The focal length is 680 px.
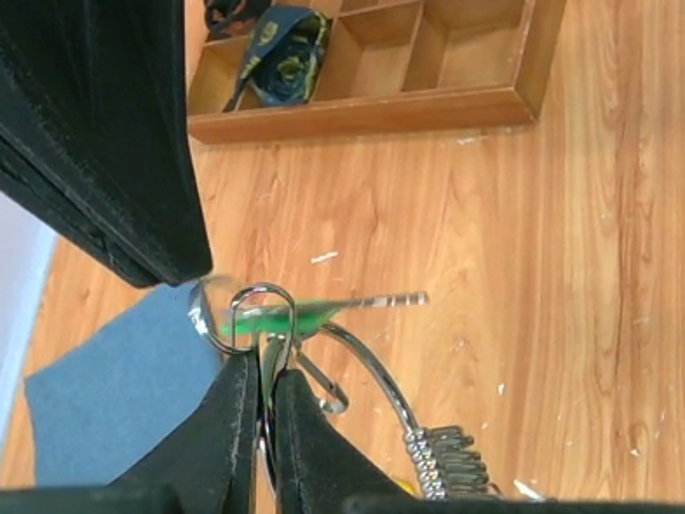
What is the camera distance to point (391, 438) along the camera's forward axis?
1.568 ft

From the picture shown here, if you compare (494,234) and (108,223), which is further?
(494,234)

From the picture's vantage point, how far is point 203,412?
105 millimetres

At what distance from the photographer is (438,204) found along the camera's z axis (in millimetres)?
526

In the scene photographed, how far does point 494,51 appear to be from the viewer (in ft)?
1.782

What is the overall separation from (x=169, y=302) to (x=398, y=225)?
232mm

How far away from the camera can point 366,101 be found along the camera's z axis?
1.762 feet

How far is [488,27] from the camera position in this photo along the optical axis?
552 mm

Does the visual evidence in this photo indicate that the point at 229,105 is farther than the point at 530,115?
Yes

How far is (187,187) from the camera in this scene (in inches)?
5.26

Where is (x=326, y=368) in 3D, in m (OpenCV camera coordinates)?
(-0.013, 0.087, 0.528)

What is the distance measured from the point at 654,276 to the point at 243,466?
15.46 inches

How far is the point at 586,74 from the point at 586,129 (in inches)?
1.75

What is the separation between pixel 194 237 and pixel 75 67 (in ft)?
0.126

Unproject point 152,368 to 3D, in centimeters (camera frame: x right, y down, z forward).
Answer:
(-17.6, 10.3, 61.2)

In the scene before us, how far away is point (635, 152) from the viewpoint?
1.505ft

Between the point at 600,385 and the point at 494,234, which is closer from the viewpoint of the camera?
the point at 600,385

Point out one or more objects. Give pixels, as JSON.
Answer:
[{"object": "short chain", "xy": [443, 450]}, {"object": "keyring", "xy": [264, 305]}]
